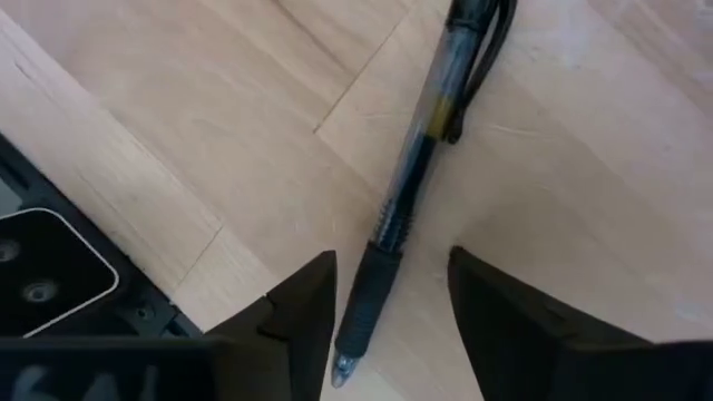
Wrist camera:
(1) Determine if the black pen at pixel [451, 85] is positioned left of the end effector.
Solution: No
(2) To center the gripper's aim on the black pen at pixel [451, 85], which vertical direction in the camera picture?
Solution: Up
